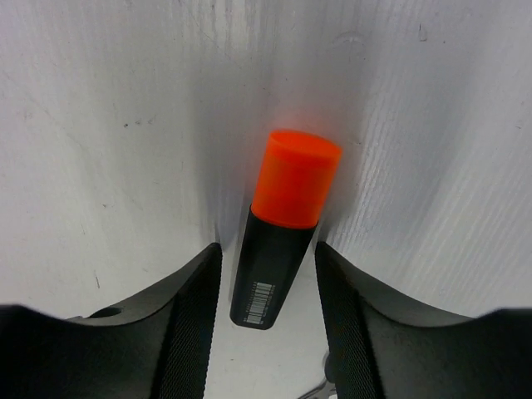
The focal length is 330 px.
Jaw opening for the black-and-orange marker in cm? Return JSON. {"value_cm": 2.6}
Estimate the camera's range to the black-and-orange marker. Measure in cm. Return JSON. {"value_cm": 10.9}
